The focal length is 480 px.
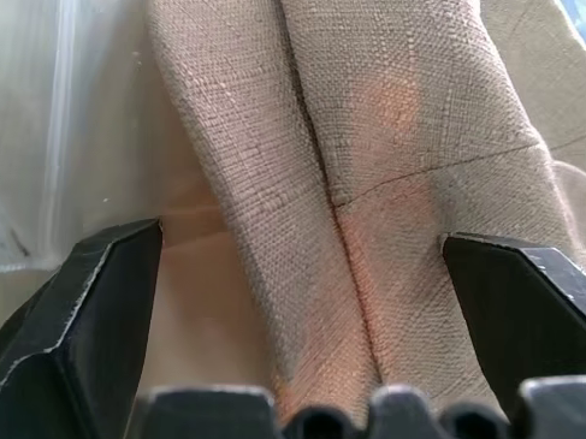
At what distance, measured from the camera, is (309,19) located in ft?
0.339

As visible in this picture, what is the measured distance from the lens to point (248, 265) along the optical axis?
0.088 meters

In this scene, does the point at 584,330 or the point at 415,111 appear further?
the point at 415,111

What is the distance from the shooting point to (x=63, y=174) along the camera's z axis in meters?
0.087

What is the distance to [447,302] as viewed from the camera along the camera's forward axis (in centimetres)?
10.8

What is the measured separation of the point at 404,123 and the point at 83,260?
0.235 feet

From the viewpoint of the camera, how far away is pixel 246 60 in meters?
0.096

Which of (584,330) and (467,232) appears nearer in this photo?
(584,330)

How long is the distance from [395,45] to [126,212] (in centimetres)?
6.8

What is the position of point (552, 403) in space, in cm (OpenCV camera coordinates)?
(2.9, 2.0, 5.4)

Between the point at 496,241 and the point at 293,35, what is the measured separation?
60 mm

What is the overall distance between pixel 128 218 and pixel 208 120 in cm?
3.1

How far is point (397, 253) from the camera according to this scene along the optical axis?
0.351 feet

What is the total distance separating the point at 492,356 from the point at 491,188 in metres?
0.038

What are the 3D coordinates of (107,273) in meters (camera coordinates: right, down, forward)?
(-0.028, 0.008, 0.071)

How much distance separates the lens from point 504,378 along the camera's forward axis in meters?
0.085

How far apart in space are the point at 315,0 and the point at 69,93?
56 mm

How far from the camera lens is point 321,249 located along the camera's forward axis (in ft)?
0.331

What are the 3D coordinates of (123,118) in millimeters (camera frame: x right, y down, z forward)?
(-36, -22, 99)

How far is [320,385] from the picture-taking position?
9.7 cm
